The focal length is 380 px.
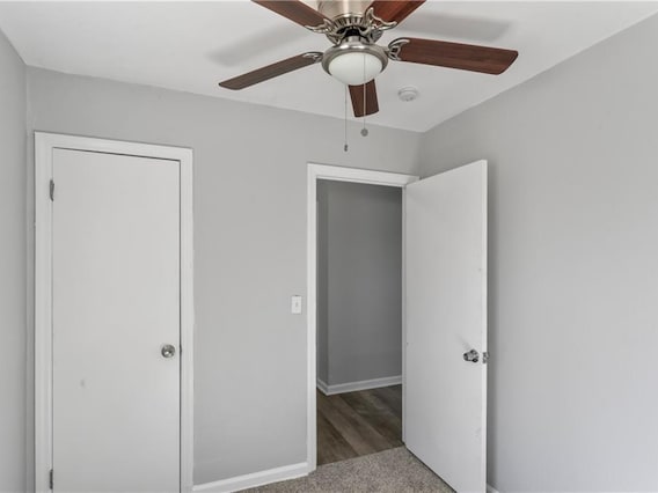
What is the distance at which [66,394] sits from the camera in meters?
1.95

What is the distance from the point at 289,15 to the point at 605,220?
1506mm

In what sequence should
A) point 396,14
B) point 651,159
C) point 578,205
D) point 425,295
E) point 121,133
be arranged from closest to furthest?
point 396,14 < point 651,159 < point 578,205 < point 121,133 < point 425,295

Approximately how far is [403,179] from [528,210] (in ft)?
3.19

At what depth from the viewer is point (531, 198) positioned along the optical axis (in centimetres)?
198

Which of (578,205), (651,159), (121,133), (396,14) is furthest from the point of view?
(121,133)

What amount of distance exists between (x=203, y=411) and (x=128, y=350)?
552 mm

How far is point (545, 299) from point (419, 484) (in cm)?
138

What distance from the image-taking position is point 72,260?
195 cm

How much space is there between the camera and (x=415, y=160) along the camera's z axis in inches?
111

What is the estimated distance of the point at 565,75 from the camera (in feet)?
5.85

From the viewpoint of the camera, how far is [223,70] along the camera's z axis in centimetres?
193

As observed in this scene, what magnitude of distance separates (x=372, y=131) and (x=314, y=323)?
139cm

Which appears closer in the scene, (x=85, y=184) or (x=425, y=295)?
(x=85, y=184)

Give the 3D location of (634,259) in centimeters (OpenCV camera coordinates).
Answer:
(122, 5, 151)

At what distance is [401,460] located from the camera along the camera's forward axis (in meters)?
2.60

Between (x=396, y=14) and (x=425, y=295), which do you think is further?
(x=425, y=295)

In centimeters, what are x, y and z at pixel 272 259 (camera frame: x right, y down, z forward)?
(-35, 8, 237)

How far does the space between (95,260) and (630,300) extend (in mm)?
2485

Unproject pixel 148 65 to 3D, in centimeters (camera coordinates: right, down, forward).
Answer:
(-89, -90, 189)

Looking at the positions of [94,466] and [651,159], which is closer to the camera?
[651,159]

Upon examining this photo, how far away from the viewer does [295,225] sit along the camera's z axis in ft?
7.97

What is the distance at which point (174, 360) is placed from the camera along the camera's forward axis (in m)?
2.14
